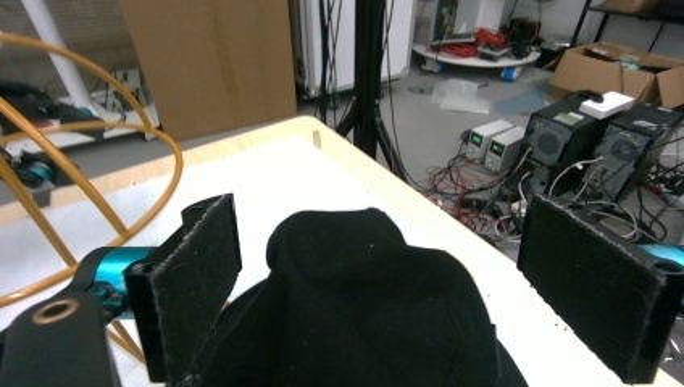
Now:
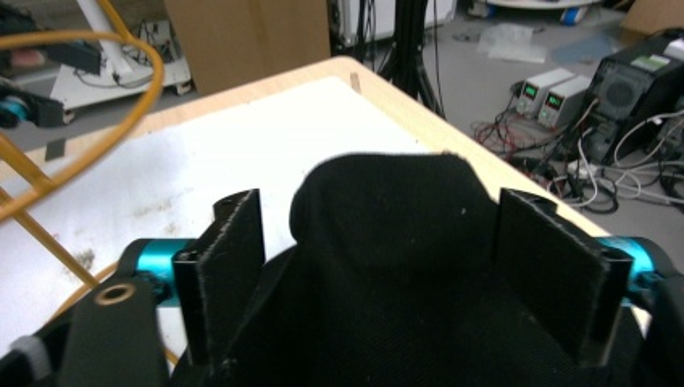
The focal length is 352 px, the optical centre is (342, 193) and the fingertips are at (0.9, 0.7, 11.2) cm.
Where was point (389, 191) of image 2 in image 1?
[329, 234]
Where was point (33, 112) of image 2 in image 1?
[53, 173]
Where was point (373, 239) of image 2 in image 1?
[317, 264]
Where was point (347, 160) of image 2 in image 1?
[303, 215]
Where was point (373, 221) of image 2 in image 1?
[317, 254]
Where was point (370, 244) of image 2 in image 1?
[315, 267]
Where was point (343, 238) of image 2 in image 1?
[299, 264]
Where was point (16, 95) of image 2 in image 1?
[41, 161]
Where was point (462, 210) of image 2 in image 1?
[372, 245]
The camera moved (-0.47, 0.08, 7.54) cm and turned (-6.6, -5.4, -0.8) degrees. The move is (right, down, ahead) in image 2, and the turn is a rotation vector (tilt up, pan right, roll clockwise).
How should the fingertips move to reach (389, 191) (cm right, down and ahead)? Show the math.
In image 1: (329, 234)
Lens distortion: small
Corrected for the turn = (329, 234) rotated by (6.6, 5.4, 0.8) degrees = (362, 193)
Disparity in x = 362 - 389 = -27 px
Pixels from centre = 362 - 342 = 20 px
Depth = (focal length * move right - pixels from centre * move ahead) / disparity = (352 * (-0.47) - 20 * 7.54) / (-27) = (-165.44 - 150.8) / (-27) = -316.24 / (-27) = 11.7 cm
Right of the camera = (x - centre x) * depth / focal length = (389 - 342) * 11.7 / 352 = 1.6 cm
Down from the camera = (y - centre y) * depth / focal length = (191 - 193) * 11.7 / 352 = -0.1 cm
From the fingertips = (right, down, depth) - fingertips = (1.6, -0.1, 11.7) - (0.9, 0.7, 11.2) = (0.7, -0.8, 0.5) cm
Is that point where the fingertips would close? maybe
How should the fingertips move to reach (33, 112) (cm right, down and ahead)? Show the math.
In image 1: (53, 173)
Lens distortion: small
Corrected for the turn = (53, 173) rotated by (6.6, 5.4, 0.8) degrees = (102, 131)
Disparity in x = 102 - 33 = 69 px
Pixels from centre = 102 - 342 = -240 px
Depth = (focal length * move right - pixels from centre * move ahead) / disparity = (352 * (-0.47) - (-240) * 7.54) / 69 = (-165.44 - (-1809.6)) / 69 = 1644.16 / 69 = 23.8 cm
Right of the camera ≈ -21.1 cm
Down from the camera ≈ -5.5 cm
From the fingertips = (right, down, depth) - fingertips = (-21.1, -5.5, 23.8) - (0.9, 0.7, 11.2) = (-22.0, -6.2, 12.6) cm
Is that point where the fingertips would close? no
